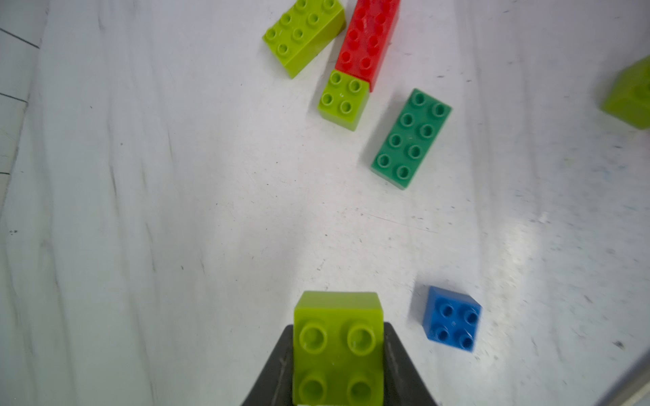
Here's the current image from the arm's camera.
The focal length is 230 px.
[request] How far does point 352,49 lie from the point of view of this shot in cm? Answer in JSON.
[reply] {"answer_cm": 16.6}
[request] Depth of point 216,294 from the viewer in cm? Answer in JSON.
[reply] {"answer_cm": 19.2}
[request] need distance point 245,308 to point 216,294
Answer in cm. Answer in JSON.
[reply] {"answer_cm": 2.8}
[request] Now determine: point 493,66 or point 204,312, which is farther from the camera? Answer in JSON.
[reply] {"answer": "point 204,312"}
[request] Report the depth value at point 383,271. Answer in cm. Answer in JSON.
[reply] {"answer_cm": 17.5}
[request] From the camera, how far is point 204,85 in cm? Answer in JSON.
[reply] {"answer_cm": 19.4}
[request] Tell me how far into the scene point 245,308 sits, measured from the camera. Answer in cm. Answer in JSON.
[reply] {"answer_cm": 18.9}
